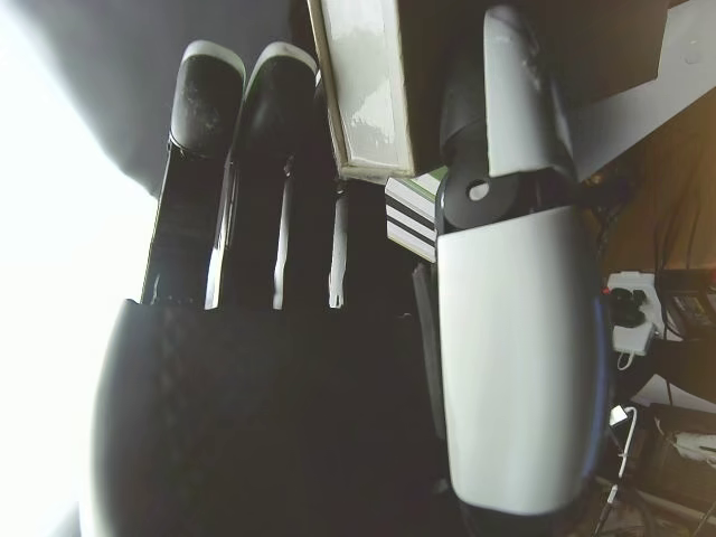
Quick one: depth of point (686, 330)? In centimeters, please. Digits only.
66.7
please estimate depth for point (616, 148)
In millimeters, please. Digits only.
442
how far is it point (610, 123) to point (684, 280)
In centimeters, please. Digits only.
37.2
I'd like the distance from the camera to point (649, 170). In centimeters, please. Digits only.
75.4
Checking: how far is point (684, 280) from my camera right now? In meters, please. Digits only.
0.598
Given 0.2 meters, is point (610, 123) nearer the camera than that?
nope
